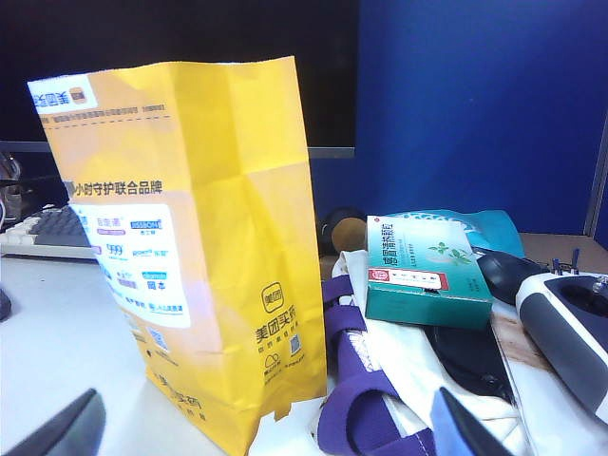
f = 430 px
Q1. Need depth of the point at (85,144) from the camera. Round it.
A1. Maybe 27 centimeters.

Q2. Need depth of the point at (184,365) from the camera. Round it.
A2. Maybe 32 centimeters.

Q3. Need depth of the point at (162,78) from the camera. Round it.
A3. Maybe 24 centimeters.

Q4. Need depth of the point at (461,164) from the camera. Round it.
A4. Maybe 69 centimeters.

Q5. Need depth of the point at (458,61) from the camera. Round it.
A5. Maybe 63 centimeters.

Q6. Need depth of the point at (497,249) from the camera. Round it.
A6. Maybe 57 centimeters.

